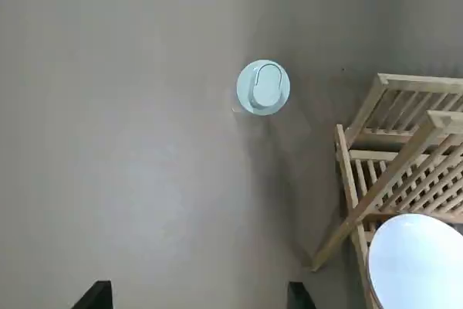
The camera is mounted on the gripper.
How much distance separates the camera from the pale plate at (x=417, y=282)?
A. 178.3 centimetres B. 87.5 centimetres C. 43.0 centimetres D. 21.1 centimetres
C

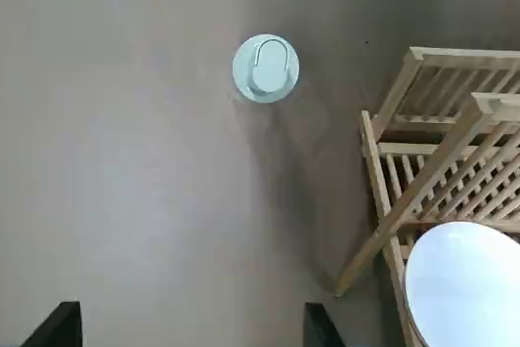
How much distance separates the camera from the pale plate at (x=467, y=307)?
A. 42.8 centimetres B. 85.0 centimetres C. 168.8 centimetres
A

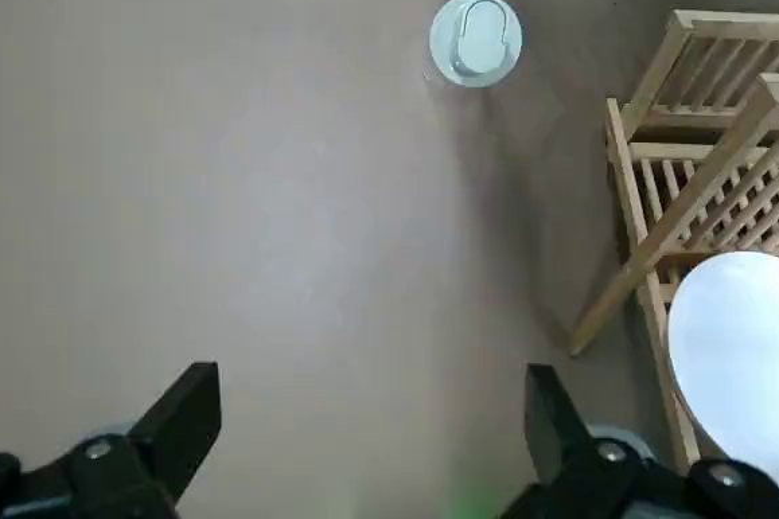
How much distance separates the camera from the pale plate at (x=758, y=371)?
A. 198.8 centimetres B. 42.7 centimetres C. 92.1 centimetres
B

